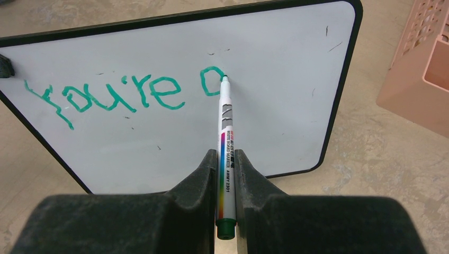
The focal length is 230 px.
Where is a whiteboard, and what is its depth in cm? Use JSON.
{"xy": [137, 142], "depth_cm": 23.9}
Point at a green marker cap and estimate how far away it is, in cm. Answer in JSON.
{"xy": [225, 224], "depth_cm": 10.1}
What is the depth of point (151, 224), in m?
0.032
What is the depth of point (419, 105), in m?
0.310
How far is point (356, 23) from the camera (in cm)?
17.5
